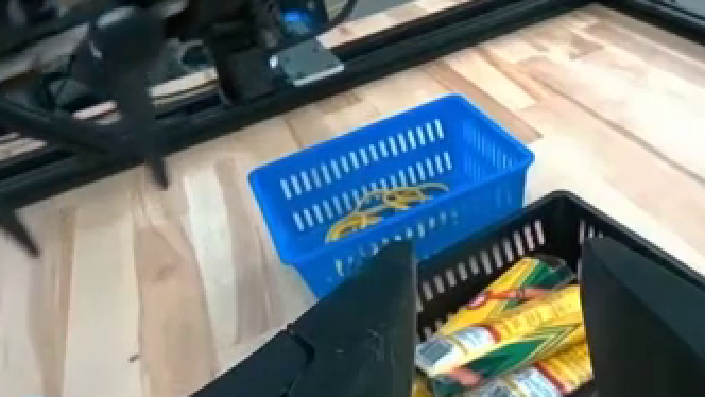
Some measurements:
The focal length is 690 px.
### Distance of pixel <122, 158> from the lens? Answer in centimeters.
64.0 cm

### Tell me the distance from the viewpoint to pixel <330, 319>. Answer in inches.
3.2 in

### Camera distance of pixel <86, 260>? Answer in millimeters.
536 mm

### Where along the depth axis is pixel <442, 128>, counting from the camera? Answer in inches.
18.9 in

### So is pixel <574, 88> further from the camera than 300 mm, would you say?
yes

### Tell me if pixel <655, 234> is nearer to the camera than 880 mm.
yes

